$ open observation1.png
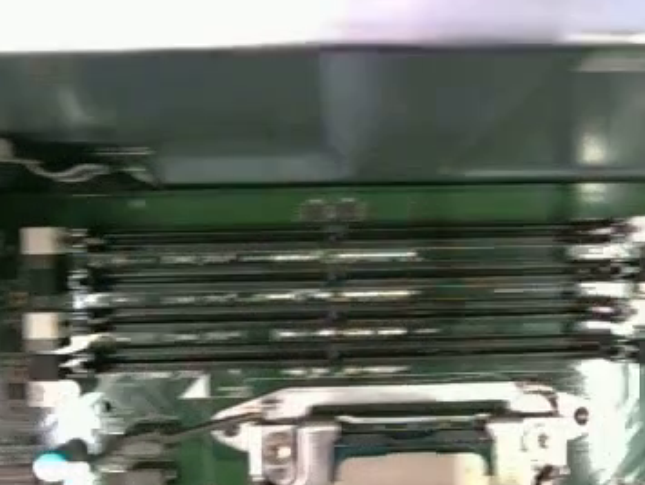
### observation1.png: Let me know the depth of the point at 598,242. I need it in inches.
7.3

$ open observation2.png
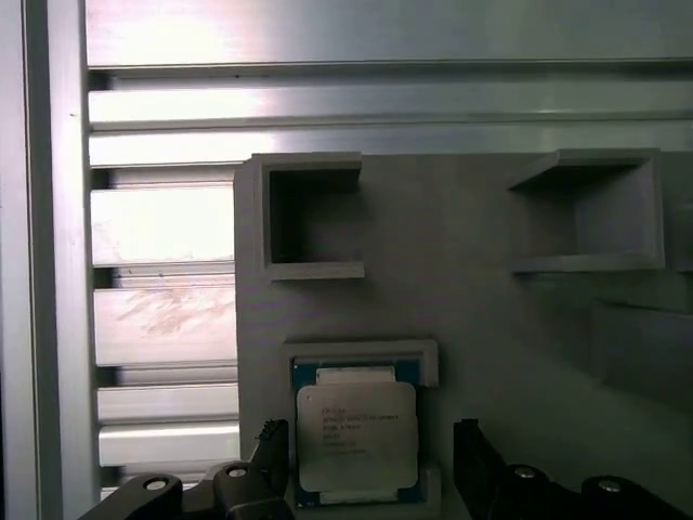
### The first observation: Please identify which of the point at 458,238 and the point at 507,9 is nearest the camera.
point at 507,9

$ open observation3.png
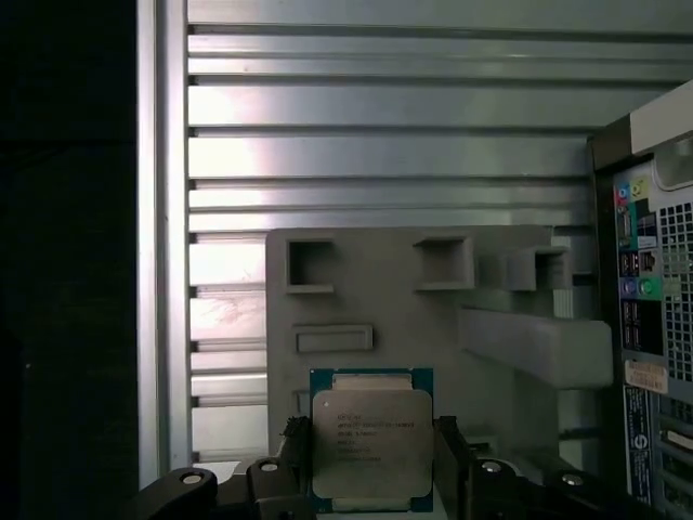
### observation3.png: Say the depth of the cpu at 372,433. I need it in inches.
5.9

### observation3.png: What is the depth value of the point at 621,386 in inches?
12.5

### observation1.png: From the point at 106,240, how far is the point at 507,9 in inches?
6.4

